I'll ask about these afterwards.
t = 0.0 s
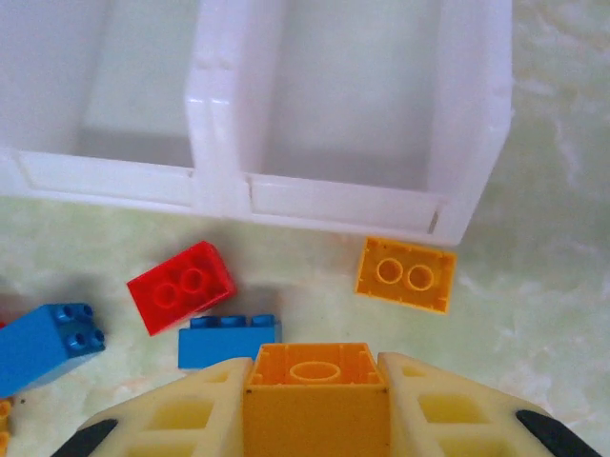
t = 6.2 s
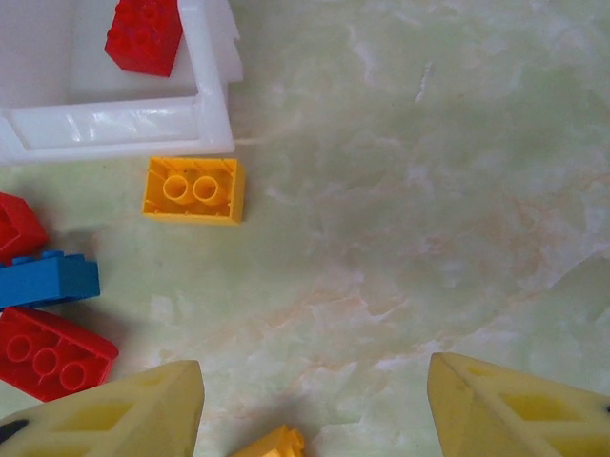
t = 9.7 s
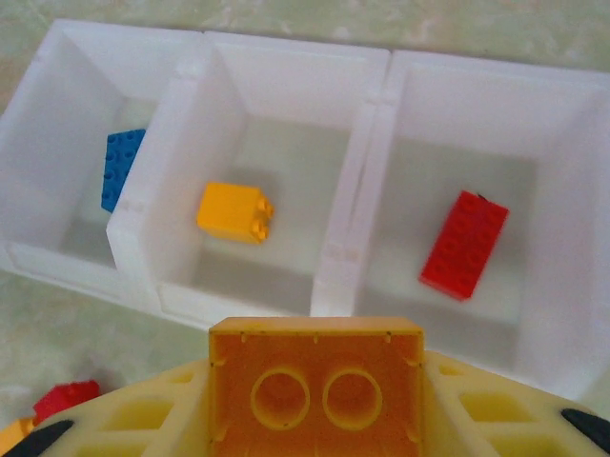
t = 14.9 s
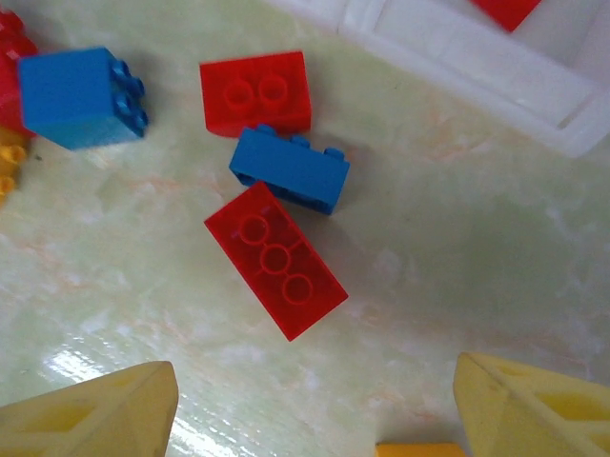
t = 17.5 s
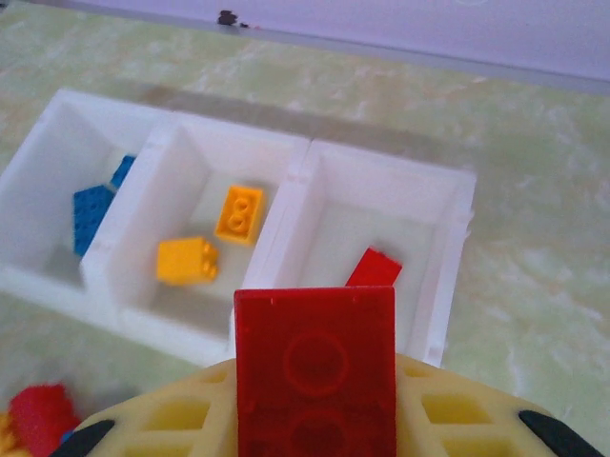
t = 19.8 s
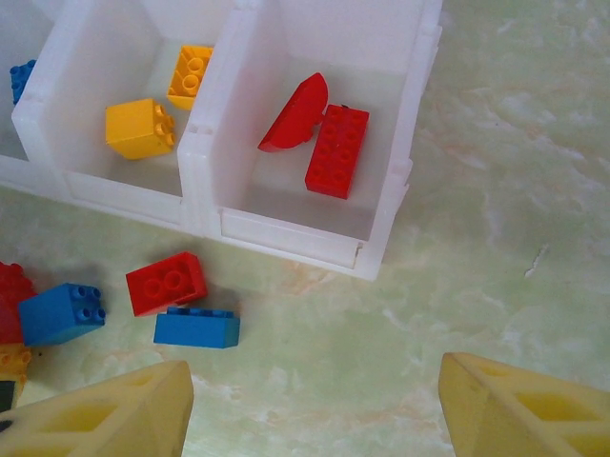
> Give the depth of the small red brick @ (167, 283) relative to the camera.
about 0.261 m
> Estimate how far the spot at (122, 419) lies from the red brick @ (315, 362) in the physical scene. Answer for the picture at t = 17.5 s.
about 0.035 m
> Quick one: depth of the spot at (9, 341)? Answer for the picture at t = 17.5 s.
about 0.334 m
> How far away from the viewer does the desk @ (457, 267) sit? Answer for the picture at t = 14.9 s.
about 0.182 m
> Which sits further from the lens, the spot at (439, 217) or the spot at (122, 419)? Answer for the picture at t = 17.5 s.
the spot at (439, 217)
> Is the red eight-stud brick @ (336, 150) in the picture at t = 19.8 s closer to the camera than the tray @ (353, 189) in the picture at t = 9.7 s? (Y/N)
N
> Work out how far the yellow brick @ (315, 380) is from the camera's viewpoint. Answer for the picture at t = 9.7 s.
about 0.085 m
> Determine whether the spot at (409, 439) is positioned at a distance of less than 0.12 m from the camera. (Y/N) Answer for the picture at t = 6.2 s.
N
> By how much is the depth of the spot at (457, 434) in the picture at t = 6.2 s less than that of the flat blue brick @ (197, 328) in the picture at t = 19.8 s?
0.162 m
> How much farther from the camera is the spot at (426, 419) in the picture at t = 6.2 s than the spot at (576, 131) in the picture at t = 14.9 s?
0.029 m
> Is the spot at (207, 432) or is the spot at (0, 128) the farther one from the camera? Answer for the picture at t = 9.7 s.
the spot at (0, 128)
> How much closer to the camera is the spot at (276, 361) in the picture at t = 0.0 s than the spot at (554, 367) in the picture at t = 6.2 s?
0.093 m
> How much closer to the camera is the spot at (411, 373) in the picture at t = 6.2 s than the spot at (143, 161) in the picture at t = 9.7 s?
0.029 m
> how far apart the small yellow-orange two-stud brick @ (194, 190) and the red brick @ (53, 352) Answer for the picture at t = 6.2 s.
about 0.105 m
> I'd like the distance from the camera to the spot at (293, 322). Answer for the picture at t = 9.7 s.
about 0.089 m
